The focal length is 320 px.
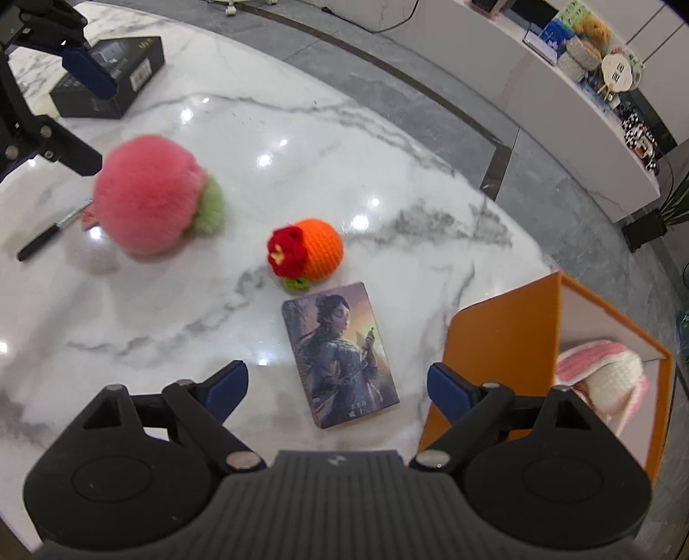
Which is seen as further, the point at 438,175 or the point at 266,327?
the point at 438,175

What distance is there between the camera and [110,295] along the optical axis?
0.616 ft

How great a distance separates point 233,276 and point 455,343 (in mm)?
164

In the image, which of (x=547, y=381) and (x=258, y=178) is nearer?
(x=547, y=381)

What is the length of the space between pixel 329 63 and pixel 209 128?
81.2 cm

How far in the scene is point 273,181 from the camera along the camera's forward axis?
0.786 feet

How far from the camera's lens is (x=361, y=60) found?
2.780 feet

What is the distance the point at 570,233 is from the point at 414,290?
0.957 meters

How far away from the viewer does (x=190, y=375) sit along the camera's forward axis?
190mm

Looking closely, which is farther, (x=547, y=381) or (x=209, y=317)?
(x=209, y=317)

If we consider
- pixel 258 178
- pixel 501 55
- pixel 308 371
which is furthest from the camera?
pixel 501 55

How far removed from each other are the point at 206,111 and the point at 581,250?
1.108 m

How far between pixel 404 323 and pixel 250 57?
1.035ft

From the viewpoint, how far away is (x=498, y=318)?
18.6 centimetres

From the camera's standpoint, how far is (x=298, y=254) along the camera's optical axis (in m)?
0.187

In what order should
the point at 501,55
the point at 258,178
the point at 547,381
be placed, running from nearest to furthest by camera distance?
the point at 547,381, the point at 258,178, the point at 501,55

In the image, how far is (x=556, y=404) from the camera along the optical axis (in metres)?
0.070

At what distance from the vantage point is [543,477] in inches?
1.82

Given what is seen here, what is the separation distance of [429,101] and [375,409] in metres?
0.986

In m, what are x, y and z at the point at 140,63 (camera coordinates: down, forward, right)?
(-0.222, 0.204, -0.191)

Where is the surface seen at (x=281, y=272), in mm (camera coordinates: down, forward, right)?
(-14, 194, -36)

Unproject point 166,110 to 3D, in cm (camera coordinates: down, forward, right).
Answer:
(-17.2, 23.4, -16.2)

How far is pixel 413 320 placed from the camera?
238 mm
